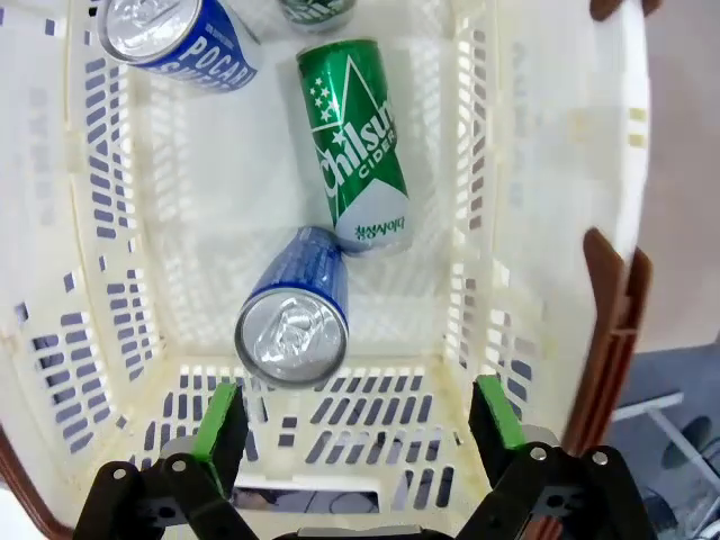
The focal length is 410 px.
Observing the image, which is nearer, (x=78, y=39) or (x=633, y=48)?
(x=633, y=48)

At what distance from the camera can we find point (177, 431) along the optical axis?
23.5cm

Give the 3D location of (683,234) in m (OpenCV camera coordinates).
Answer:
(0.311, -0.041, 0.300)

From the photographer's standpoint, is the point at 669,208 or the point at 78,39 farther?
the point at 669,208

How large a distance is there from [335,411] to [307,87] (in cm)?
20.6

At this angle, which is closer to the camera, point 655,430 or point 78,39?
point 78,39

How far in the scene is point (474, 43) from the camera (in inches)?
8.24

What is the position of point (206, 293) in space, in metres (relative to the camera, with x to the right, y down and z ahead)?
(-0.120, 0.012, 0.307)

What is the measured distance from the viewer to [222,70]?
19.7 cm

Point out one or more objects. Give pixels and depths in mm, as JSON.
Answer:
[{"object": "green can", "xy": [353, 141], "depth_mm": 219}, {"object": "blue can", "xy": [295, 316], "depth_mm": 175}]

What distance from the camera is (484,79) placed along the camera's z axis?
0.200m

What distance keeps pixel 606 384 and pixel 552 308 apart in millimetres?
41

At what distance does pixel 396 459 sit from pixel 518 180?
0.164 m

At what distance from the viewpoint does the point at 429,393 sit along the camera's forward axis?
11.15 inches

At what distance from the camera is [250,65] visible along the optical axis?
0.753ft

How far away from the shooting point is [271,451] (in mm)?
225

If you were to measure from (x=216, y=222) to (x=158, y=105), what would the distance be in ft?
0.331

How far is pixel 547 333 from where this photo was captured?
145mm
